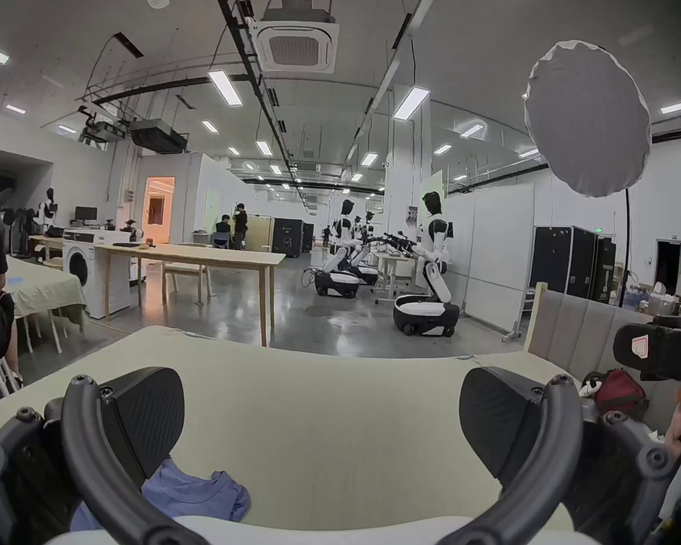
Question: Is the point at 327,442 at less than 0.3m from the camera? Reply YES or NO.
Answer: NO

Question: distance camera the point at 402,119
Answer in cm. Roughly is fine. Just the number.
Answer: 416

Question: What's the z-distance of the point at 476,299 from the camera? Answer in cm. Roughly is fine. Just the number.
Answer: 306

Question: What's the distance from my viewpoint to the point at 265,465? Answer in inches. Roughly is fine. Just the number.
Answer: 17

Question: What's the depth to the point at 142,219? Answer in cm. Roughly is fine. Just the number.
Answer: 567

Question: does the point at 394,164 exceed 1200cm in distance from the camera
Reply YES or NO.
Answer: NO

